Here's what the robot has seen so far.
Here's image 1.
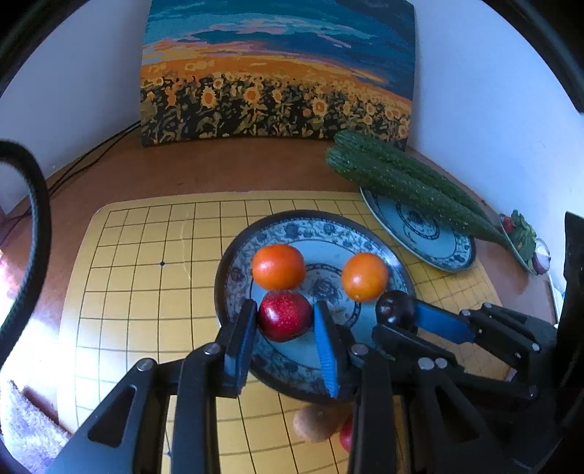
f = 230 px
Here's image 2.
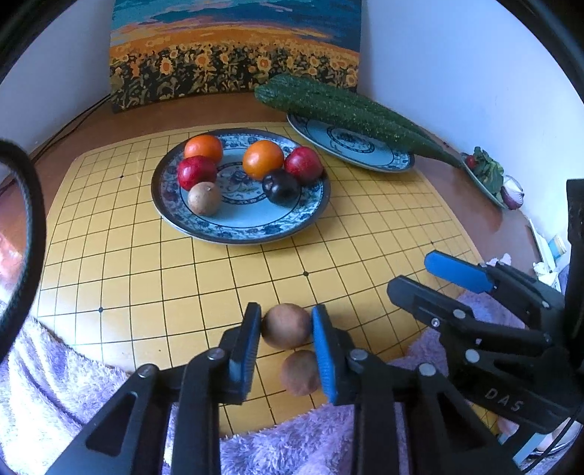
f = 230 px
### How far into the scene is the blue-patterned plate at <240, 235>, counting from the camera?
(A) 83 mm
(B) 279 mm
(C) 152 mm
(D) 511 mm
C

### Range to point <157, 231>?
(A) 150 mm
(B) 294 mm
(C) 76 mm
A

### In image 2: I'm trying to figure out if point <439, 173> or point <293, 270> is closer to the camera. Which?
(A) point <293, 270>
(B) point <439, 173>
A

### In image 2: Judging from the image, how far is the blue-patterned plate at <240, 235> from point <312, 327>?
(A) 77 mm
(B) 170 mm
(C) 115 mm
A

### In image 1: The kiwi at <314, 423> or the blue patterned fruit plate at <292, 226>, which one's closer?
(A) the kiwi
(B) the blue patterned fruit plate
A

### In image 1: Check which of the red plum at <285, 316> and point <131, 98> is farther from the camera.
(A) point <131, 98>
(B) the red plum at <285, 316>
A

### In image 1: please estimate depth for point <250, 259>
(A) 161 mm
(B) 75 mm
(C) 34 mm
A

